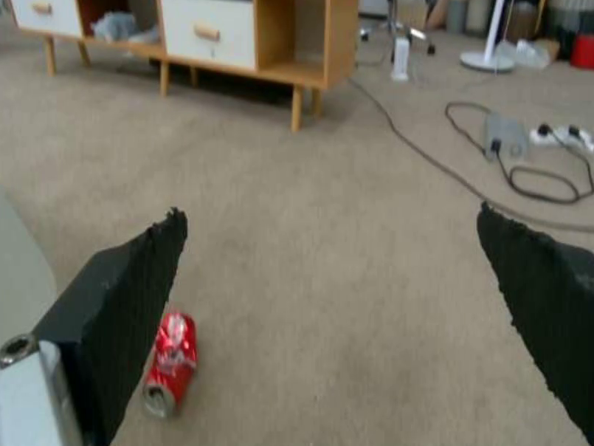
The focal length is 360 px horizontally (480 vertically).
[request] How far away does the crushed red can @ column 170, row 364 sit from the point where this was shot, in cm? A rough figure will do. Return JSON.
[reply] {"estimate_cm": 56}
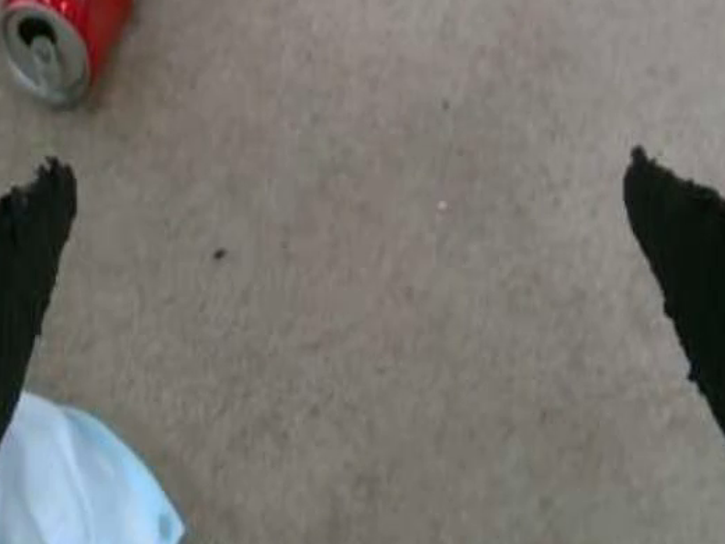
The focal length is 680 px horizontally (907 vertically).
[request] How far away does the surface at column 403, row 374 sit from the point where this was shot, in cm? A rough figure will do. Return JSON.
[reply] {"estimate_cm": 34}
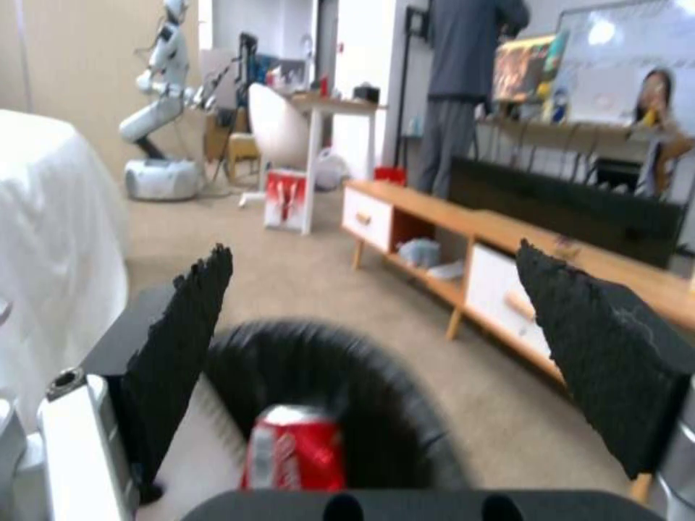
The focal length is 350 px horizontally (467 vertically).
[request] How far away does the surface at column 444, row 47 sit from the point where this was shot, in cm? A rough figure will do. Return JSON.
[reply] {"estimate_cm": 230}
